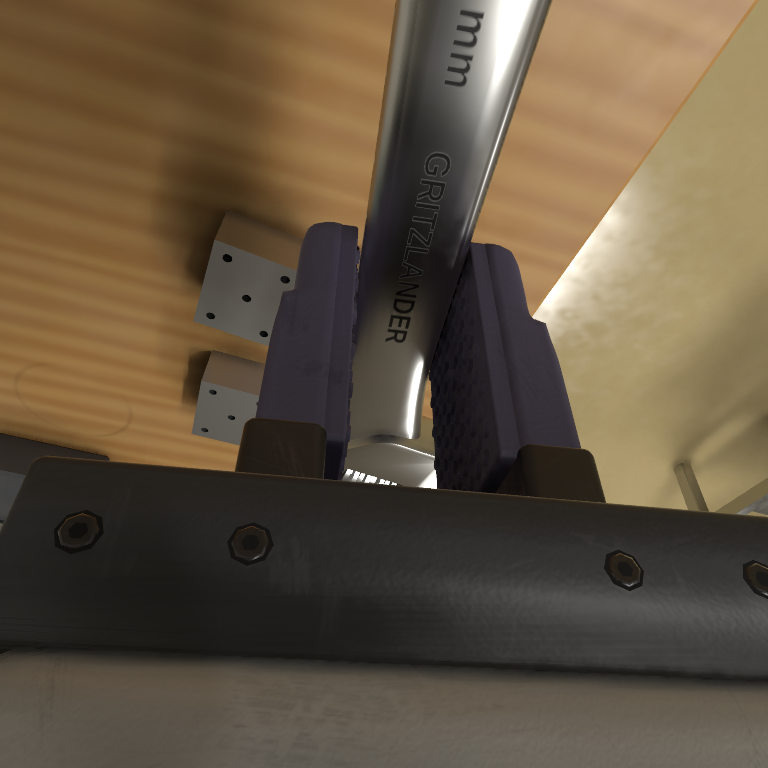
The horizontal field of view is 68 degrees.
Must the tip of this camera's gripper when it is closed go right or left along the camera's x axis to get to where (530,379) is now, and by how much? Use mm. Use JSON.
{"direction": "right", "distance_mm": 21}

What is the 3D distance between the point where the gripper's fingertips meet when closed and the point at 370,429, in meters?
0.04

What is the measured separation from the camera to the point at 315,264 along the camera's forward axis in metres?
0.10

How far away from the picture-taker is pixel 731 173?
1.11m

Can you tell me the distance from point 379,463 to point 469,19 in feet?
0.36

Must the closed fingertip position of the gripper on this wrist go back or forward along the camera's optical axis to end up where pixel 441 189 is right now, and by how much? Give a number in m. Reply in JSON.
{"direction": "back", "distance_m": 0.030}

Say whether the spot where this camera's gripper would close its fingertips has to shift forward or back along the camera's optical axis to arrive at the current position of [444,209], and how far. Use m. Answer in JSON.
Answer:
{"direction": "back", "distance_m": 0.027}

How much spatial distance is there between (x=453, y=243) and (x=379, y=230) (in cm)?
1.4

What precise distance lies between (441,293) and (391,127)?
3.6 cm

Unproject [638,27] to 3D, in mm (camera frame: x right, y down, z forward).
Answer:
(88, -123, 197)

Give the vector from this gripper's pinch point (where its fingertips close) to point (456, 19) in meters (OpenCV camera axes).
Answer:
(0.007, -0.032, -0.050)

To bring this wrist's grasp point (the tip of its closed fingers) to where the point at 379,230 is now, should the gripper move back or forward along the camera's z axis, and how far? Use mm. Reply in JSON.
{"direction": "back", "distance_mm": 23}

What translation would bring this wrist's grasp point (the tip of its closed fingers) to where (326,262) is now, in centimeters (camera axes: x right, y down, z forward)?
(-1.4, -0.3, -2.6)

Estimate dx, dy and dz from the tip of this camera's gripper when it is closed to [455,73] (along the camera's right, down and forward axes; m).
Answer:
(0.007, -0.028, -0.045)

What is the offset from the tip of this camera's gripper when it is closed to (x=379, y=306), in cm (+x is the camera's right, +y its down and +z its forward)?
(-0.4, 0.3, -1.0)

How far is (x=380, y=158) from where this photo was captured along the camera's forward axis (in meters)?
0.10

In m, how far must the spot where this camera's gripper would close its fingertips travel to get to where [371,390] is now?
0.02

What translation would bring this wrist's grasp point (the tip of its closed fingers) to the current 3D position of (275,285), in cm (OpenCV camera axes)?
(-5.2, -2.5, 12.5)

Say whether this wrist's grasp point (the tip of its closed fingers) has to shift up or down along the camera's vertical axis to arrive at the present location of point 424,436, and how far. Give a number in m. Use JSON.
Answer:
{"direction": "down", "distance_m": 0.034}

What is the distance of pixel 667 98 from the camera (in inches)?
8.40
